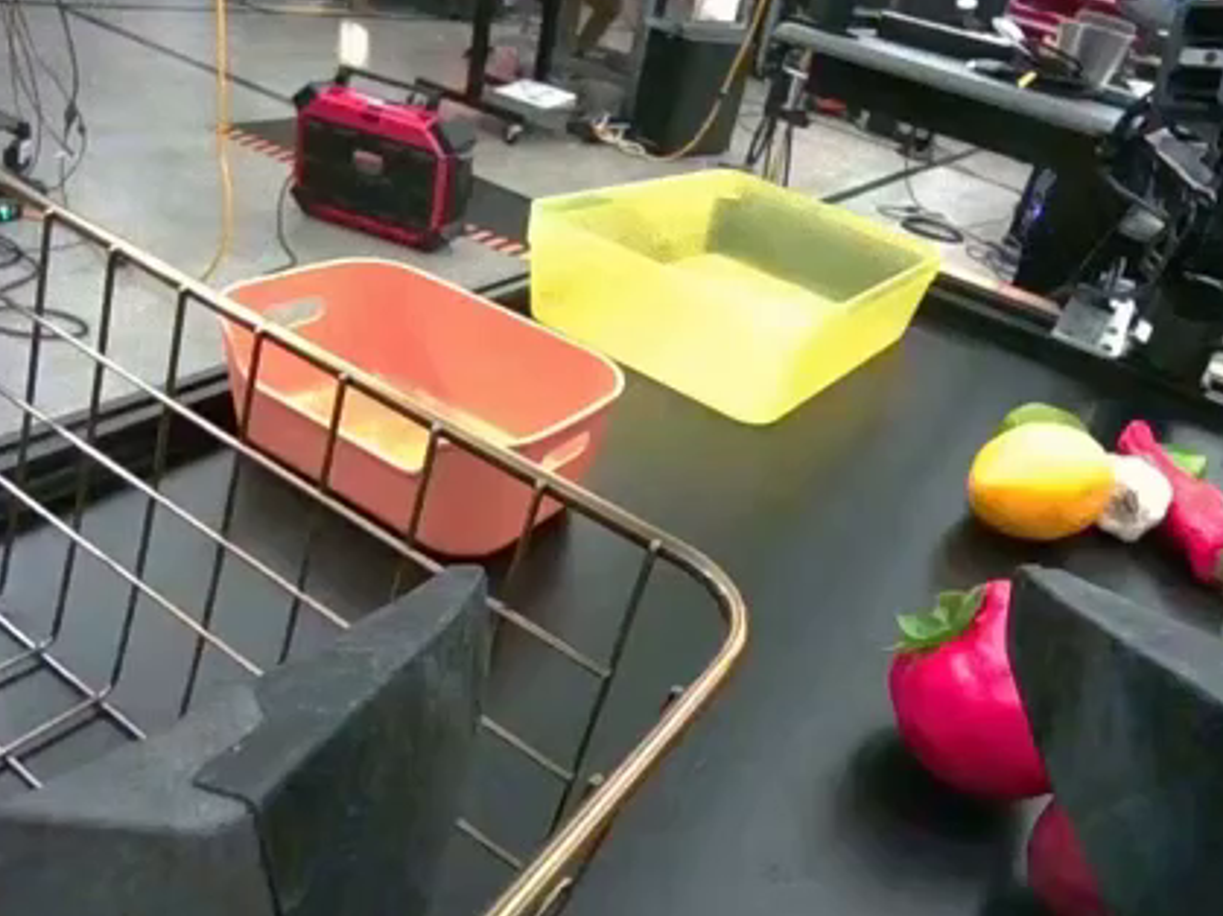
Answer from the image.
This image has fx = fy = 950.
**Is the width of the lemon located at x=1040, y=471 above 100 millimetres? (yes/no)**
No

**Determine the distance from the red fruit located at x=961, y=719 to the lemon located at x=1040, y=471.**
Between the red fruit located at x=961, y=719 and the lemon located at x=1040, y=471, the distance is 196 millimetres.

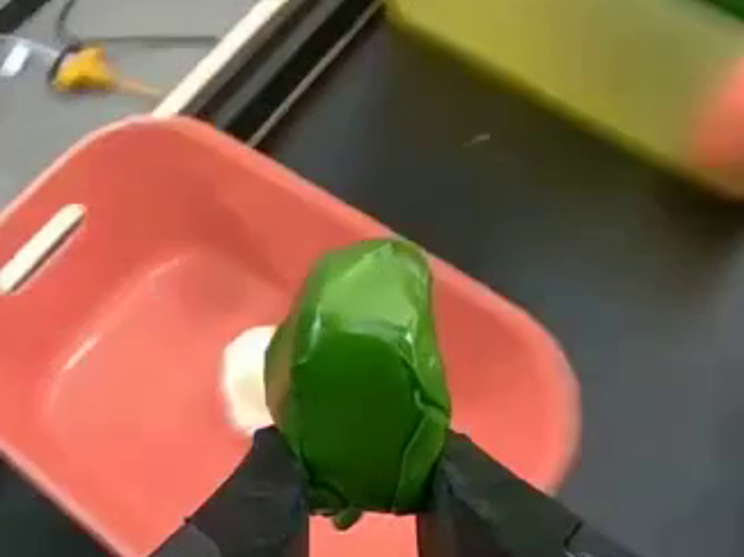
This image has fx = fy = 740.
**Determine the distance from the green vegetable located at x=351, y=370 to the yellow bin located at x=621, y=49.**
Between the green vegetable located at x=351, y=370 and the yellow bin located at x=621, y=49, the distance is 202 millimetres.

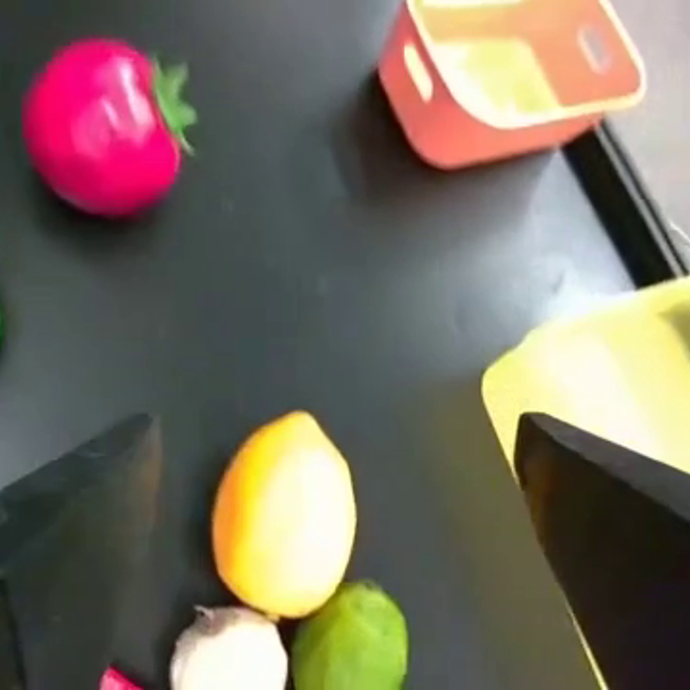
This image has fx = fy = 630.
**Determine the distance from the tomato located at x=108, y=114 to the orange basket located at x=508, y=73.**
Between the tomato located at x=108, y=114 and the orange basket located at x=508, y=73, the distance is 300 millimetres.

